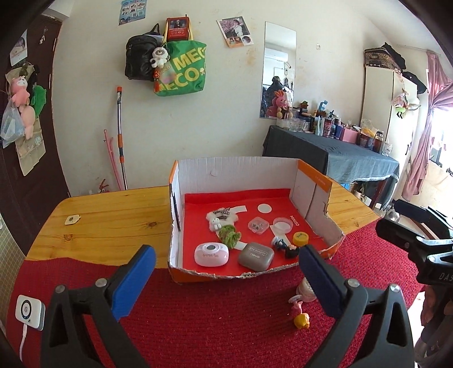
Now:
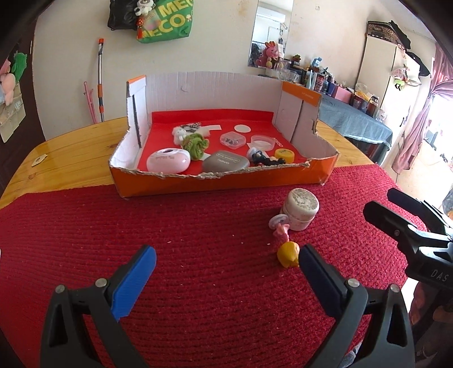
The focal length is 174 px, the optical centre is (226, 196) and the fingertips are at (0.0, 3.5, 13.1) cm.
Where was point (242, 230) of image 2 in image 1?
[270, 306]
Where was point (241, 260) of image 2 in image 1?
[269, 327]
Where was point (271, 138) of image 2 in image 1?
[289, 218]
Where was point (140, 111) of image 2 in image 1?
[177, 198]
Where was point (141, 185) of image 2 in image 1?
[195, 279]
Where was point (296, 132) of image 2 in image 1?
[310, 210]
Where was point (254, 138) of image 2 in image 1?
[276, 220]
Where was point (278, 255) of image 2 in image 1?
[294, 322]
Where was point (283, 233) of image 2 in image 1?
[298, 308]
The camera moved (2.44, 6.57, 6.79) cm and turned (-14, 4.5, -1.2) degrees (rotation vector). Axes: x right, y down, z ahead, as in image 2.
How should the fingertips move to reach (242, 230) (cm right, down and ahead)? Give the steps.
Same point in image 1: (270, 306)
Lens distortion: too large to triangulate
Depth ≈ 16.3 cm
Right of the camera = (x − centre x) × depth ÷ focal length = (242 − 226) × 16.3 ÷ 174 = 1.5 cm
Down from the camera = (y − centre y) × depth ÷ focal length = (230 − 196) × 16.3 ÷ 174 = 3.2 cm
From the fingertips = (right, down, depth) − fingertips = (1.5, 3.2, 16.3) − (0.0, 3.5, 13.1) = (1.5, -0.3, 3.2) cm
Would the fingertips close on that exact spot? no
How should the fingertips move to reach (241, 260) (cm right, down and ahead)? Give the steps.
Same point in image 1: (269, 327)
Lens distortion: too large to triangulate
Depth ≈ 14.1 cm
Right of the camera ≈ 1.3 cm
Down from the camera ≈ 5.5 cm
From the fingertips = (right, down, depth) − fingertips = (1.3, 5.5, 14.1) − (0.0, 3.5, 13.1) = (1.3, 2.0, 1.0) cm
Would the fingertips close on that exact spot? no
